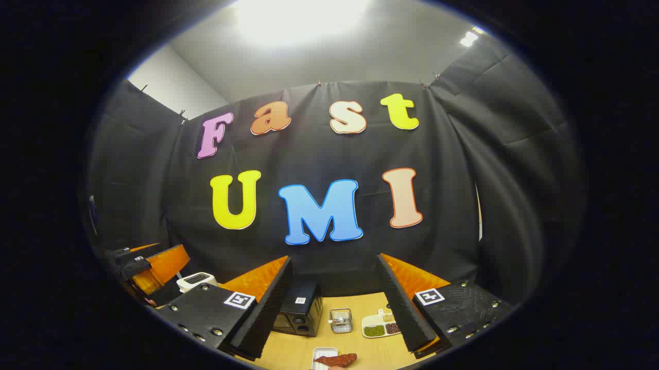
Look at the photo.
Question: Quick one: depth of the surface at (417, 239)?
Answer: Close to 0.648 metres.

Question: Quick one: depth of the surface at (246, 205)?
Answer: Close to 0.693 metres.

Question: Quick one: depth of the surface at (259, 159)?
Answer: Close to 0.724 metres.

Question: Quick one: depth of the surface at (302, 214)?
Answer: Close to 0.694 metres.

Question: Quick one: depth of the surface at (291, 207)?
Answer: Close to 0.698 metres.

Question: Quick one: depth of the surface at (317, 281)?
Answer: Close to 0.649 metres.

